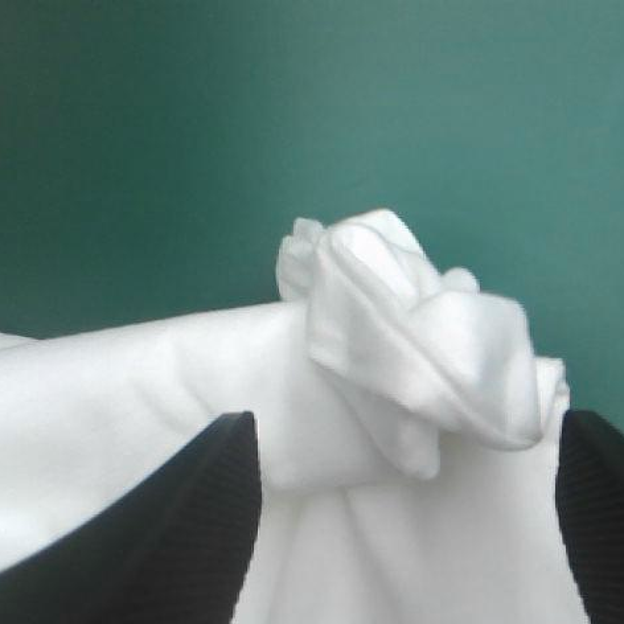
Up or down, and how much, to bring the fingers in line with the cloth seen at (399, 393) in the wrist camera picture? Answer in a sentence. Relative to where the jaws point in the wrist view, the cloth seen at (399, 393) is 1.7 cm up.
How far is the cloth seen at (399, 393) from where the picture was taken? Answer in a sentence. The cloth seen at (399, 393) is at a depth of 11.0 cm.
